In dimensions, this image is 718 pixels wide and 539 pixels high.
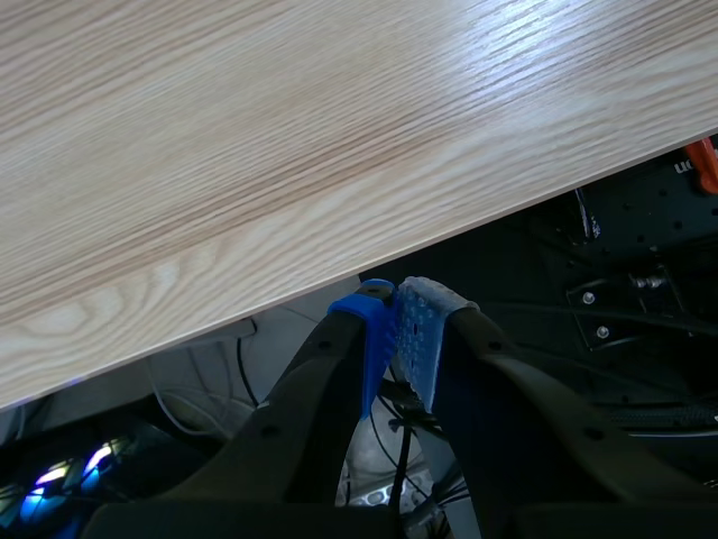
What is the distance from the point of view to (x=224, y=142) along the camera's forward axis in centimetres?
19.6

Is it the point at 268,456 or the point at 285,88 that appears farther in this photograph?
the point at 285,88

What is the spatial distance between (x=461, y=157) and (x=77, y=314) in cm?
18.7

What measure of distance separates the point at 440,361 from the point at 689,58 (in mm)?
159

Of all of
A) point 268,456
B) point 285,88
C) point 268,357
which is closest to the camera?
point 268,456

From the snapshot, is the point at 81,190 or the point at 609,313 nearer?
the point at 81,190

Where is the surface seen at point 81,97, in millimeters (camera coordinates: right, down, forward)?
(-136, -88, 210)

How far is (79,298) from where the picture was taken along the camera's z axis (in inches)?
8.06

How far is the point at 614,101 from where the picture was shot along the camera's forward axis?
0.168 meters

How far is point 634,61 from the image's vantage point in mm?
167

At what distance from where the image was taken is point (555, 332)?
1.210 ft

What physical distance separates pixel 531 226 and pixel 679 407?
17.1cm

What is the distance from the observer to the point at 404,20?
18.4cm

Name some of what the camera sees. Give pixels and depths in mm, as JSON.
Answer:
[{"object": "light wooden table", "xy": [282, 135], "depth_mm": 191}]

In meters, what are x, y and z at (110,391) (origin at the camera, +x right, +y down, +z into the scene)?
(-0.522, 0.233, 0.907)

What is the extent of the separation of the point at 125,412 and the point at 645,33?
91.9cm

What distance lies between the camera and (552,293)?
1.213 ft

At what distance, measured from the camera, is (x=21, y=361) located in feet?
0.684
